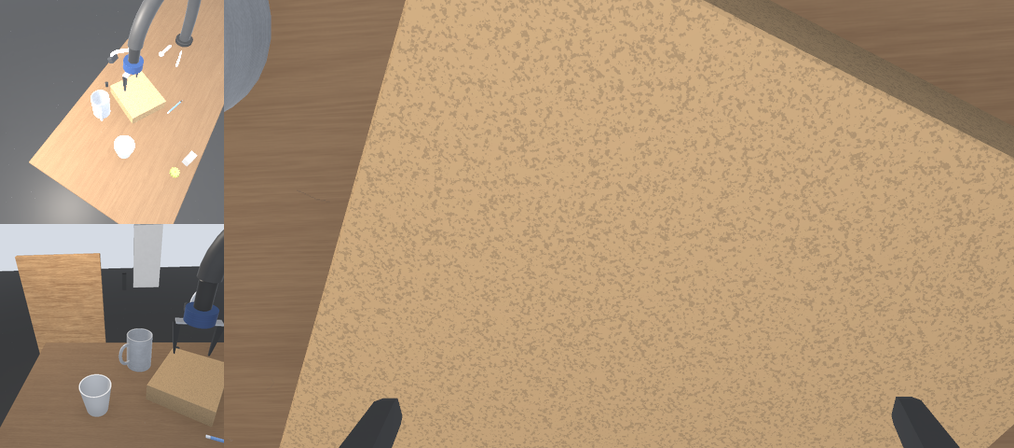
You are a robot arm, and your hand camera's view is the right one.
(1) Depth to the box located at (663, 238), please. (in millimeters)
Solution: 143 mm
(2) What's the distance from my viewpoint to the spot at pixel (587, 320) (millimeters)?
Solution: 155 mm
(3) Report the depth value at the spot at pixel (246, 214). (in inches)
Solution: 8.3 in
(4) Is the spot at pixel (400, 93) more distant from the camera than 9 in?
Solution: No
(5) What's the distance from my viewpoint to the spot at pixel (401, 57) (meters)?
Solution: 0.126 m
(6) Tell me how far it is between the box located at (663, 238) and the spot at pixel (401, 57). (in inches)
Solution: 2.6 in
